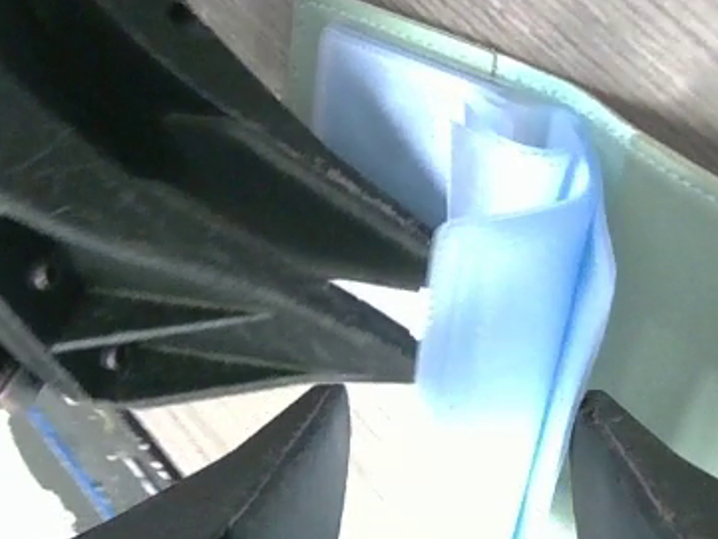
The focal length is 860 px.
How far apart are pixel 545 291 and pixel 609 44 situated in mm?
58

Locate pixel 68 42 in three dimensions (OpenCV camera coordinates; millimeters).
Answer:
(-57, -45, 182)

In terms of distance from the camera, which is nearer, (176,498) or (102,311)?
(176,498)

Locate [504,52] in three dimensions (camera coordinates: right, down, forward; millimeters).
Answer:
(33, -48, 189)

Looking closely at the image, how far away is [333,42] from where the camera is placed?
222 millimetres

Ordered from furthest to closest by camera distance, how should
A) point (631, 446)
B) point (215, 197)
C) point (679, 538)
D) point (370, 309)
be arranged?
point (215, 197) → point (370, 309) → point (631, 446) → point (679, 538)

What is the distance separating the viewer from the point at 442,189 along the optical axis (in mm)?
209

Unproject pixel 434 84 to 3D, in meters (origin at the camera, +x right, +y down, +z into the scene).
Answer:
(0.018, -0.042, 0.199)

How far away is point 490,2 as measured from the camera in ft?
0.616

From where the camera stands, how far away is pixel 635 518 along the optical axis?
0.090 metres

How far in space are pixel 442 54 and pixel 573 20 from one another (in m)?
0.034

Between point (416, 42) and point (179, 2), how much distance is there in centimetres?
5.3

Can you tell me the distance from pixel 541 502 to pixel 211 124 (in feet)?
0.329

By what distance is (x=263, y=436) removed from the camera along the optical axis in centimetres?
12.1

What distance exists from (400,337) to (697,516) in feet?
0.329

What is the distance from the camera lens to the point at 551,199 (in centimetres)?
16.0

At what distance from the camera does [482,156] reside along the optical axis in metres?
0.168

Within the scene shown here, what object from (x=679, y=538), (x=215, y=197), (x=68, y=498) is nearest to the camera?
(x=679, y=538)

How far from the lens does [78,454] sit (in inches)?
16.08

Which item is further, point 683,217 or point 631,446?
point 683,217

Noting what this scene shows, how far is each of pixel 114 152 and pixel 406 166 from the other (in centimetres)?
6.8

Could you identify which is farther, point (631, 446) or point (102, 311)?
point (102, 311)

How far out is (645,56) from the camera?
16.6cm
